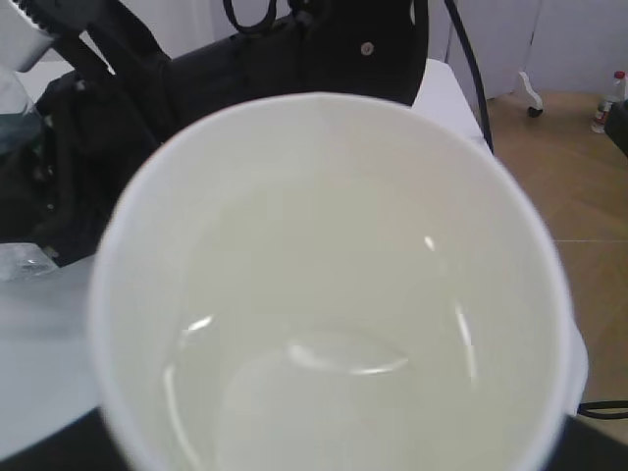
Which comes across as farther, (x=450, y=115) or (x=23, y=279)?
(x=450, y=115)

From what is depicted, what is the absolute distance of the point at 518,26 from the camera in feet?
5.147

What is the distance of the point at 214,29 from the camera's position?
1322 millimetres

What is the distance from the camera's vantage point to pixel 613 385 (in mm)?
1000

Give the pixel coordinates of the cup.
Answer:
(324, 227)

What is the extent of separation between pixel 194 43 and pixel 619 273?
48.28 inches

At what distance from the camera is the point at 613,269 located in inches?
48.97

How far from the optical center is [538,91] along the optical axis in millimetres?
1832

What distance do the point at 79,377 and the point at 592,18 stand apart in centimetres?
195.2

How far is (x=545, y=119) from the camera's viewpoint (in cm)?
184.7

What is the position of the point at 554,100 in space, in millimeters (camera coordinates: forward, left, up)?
(1962, -970, 479)

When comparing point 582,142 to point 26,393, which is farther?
point 582,142

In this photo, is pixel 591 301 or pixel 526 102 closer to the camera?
pixel 591 301

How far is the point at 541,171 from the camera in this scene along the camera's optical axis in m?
1.589

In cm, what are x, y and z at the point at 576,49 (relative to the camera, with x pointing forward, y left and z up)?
(174.3, -93.9, 60.8)

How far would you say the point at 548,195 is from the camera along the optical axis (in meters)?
1.488

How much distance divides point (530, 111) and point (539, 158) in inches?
11.60

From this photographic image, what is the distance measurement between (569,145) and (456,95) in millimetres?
1495
